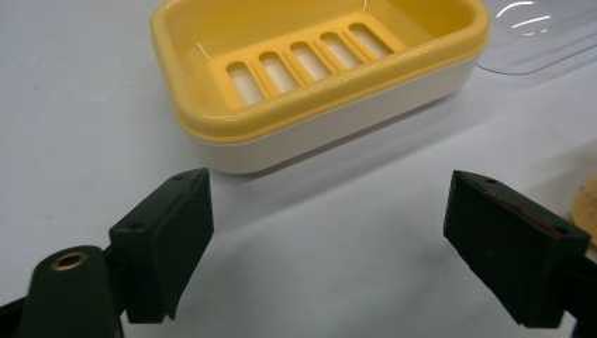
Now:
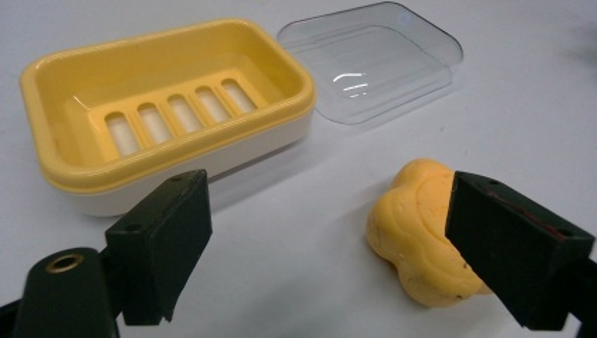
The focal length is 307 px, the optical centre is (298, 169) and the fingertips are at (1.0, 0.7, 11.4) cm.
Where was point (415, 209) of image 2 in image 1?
out of view
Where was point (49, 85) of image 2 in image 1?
[176, 30]
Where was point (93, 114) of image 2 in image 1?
[215, 65]
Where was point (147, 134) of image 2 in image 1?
[272, 84]
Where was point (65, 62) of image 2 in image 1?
[191, 4]
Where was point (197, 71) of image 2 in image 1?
[322, 14]
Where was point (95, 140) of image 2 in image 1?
[218, 91]
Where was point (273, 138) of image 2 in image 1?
[424, 89]
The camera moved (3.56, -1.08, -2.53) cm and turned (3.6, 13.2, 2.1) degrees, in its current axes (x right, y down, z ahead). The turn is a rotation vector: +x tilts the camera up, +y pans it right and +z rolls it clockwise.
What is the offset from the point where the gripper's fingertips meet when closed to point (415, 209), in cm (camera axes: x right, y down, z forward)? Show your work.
Match in image 1: out of view, so can't triangulate
Estimated depth ≈ 12.4 cm
Right of the camera = (x − centre x) × depth ÷ focal length = (415 − 298) × 12.4 ÷ 307 = 4.7 cm
Down from the camera = (y − centre y) × depth ÷ focal length = (209 − 169) × 12.4 ÷ 307 = 1.6 cm
Offset = (right, down, depth) − fingertips = (4.7, 1.6, 12.4) − (1.0, 0.7, 11.4) = (3.7, 0.9, 1.0) cm
Is that point where the fingertips would close? maybe
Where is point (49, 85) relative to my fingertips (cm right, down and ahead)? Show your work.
Match in image 1: (176, 30)
Lens distortion: small
Corrected for the turn = (176, 30) rotated by (-3.6, -13.2, -2.1) degrees = (84, 43)
Disparity in y = 43 − 85 = -42 px
Pixels from centre = 43 − 169 = -126 px
Depth = (focal length × move down − pixels from centre × move ahead) ÷ disparity = (307 × (-1.08) − (-126) × (-2.53)) ÷ (-42) = (-331.56 − 318.78) ÷ (-42) = -650.34 ÷ (-42) = 15.5 cm
Right of the camera = (x − centre x) × depth ÷ focal length = (49 − 298) × 15.5 ÷ 307 = -12.6 cm
Down from the camera = (y − centre y) × depth ÷ focal length = (85 − 169) × 15.5 ÷ 307 = -4.2 cm
Offset = (right, down, depth) − fingertips = (-12.6, -4.2, 15.5) − (1.0, 0.7, 11.4) = (-13.6, -4.9, 4.1) cm
Is that point where the fingertips would close? no
